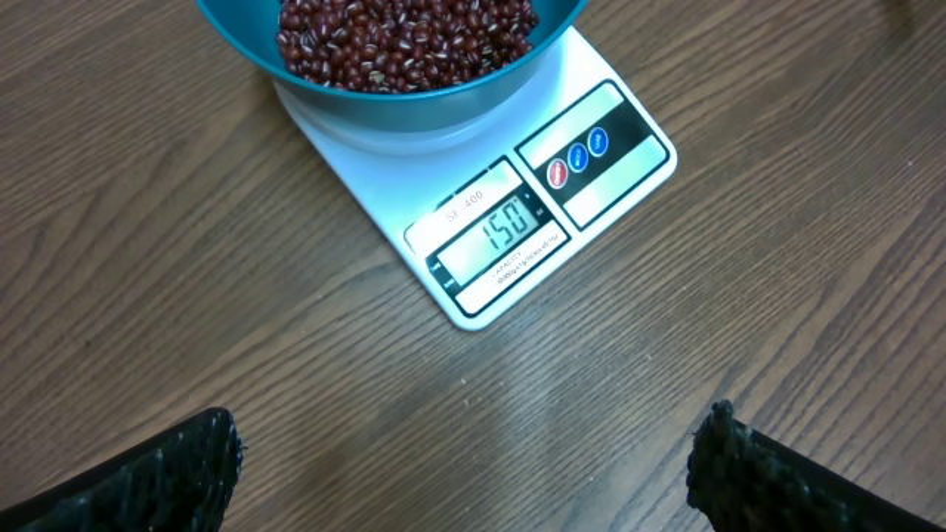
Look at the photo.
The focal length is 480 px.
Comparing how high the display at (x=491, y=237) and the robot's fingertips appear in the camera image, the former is higher.
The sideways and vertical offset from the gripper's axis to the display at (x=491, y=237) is 8 mm to the right and 21 mm down.
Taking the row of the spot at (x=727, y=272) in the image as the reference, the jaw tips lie below it.
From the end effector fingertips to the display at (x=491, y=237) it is 157 mm.
